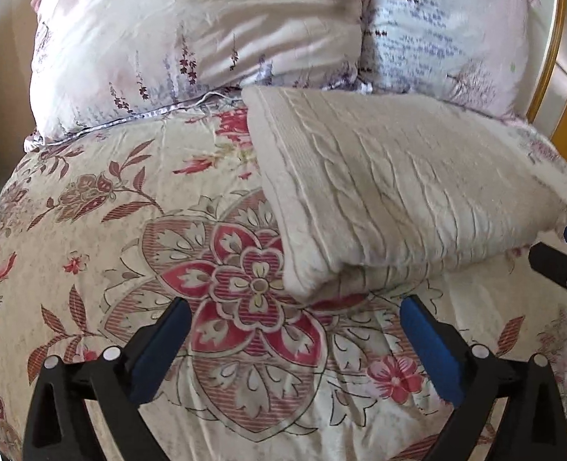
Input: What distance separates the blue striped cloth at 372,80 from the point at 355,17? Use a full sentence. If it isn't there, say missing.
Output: missing
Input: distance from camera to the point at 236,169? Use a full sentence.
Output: Relative to the camera, the point at 236,169 sits at a depth of 20.9 centimetres.
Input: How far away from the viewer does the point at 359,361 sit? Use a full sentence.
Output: The point at 359,361 has a depth from the camera of 11.3 centimetres.
